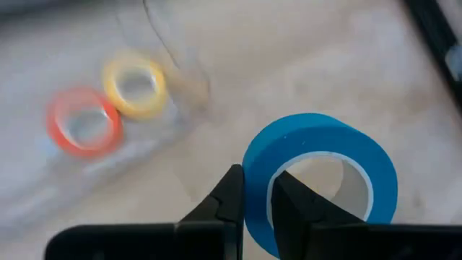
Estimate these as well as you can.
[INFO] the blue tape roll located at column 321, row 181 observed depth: 12.8 inches
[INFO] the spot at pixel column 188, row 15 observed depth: 11.5 inches
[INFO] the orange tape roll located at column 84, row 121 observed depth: 8.6 inches
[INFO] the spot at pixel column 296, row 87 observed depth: 13.0 inches
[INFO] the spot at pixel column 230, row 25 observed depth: 12.2 inches
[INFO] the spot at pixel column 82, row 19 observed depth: 10.0 inches
